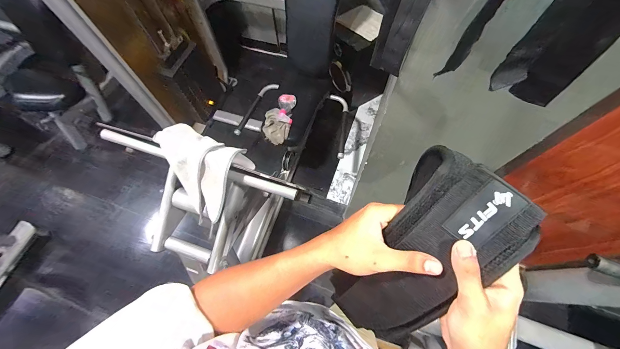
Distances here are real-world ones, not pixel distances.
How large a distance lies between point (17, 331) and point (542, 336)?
9.383ft

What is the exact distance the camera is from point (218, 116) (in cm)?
203.4

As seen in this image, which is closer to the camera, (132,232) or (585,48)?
(585,48)

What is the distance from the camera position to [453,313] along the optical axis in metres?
0.260

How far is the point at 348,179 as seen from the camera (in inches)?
69.21

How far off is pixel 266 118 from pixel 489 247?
124.9 cm

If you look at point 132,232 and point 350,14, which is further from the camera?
point 132,232

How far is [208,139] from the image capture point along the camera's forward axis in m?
0.670

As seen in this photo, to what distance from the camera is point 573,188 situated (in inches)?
28.94

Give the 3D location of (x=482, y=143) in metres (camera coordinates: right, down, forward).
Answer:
(0.389, -0.071, 0.593)

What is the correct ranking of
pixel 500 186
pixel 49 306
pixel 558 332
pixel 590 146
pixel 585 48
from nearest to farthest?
pixel 500 186 < pixel 585 48 < pixel 590 146 < pixel 558 332 < pixel 49 306

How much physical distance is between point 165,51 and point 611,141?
1.811m

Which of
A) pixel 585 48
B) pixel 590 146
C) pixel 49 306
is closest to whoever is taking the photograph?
pixel 585 48

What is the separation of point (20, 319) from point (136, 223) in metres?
0.745

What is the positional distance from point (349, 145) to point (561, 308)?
145.0cm

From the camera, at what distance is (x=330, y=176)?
177.7cm

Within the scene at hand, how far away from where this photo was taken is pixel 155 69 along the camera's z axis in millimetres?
1497

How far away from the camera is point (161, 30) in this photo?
1.381 m

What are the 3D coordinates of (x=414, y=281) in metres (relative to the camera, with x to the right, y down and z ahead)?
(0.120, 0.123, 0.303)

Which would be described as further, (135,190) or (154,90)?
(135,190)

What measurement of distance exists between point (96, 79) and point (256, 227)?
1835 mm

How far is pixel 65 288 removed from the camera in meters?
1.708

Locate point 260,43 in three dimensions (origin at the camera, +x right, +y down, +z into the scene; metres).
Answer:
(-0.412, -1.087, 2.176)
